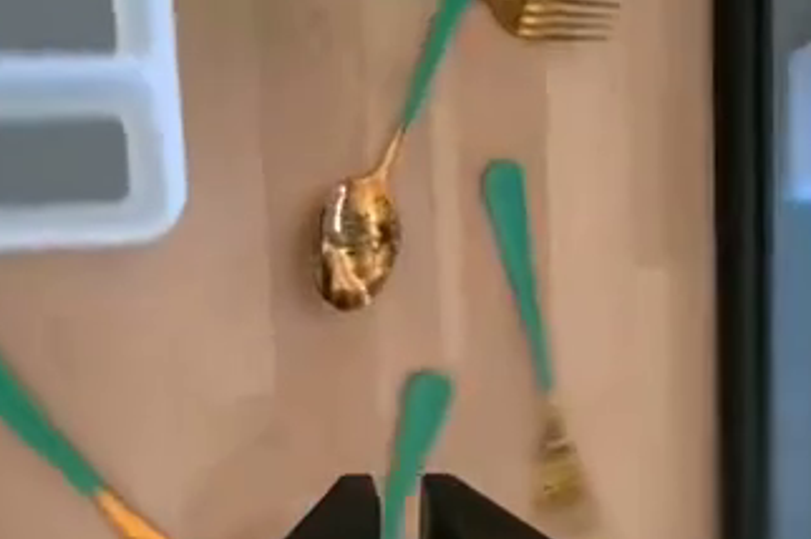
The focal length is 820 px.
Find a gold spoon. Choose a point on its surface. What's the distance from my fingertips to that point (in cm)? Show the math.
Where the fingertips would meet: at (404, 526), depth ≈ 10.9 cm
Gold spoon: at (361, 230), depth ≈ 36.6 cm
Forward = object depth - fingertip depth = 36.6 - 10.9 = 25.7 cm
Right of the fingertips ≈ 0.6 cm
Down from the fingertips ≈ -8.8 cm
Total distance = sqrt(forward^2 + right^2 + down^2) = sqrt(25.7^2 + 0.6^2 + (-8.8)^2) = 27.2 cm
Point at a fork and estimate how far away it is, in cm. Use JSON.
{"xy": [540, 16], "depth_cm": 39.4}
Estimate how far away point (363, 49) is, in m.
0.372
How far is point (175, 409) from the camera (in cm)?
35.9
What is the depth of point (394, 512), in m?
0.389
